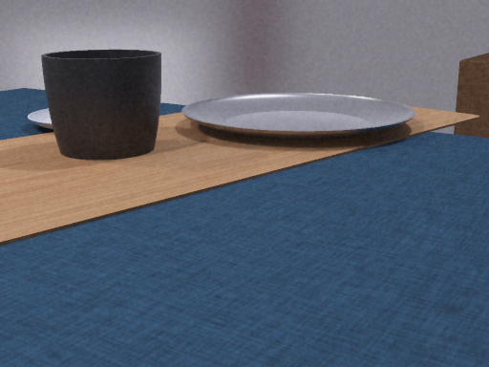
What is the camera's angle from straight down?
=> 74 deg
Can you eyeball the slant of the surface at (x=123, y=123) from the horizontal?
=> 82 deg
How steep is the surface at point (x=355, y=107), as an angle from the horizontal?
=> 16 deg
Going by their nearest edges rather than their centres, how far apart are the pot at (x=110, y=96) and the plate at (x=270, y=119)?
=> 4.6 cm
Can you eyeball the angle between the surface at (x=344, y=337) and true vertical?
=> 90 deg
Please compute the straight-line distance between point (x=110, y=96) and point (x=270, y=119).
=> 23.9 cm
